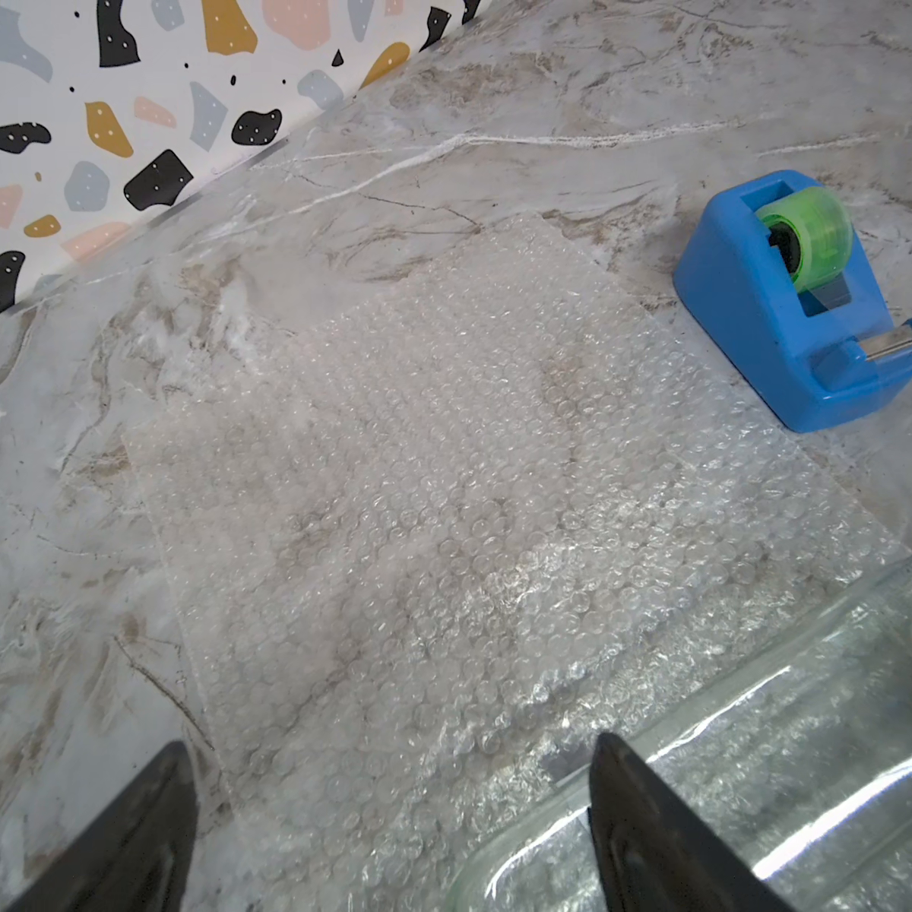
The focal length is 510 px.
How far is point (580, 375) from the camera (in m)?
0.291
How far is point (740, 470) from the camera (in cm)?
25.0
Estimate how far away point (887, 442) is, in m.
0.243
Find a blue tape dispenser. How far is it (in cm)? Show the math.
Location: (778, 289)
Endpoints: (717, 194), (879, 407)
Size in the image = sqrt((879 - 717)^2 + (407 - 194)^2) = 268 px
True size ≈ 12.3 cm
Distance from the camera = focal length * true size / size in the image = 510 * 12.3 / 268 = 23.4 cm
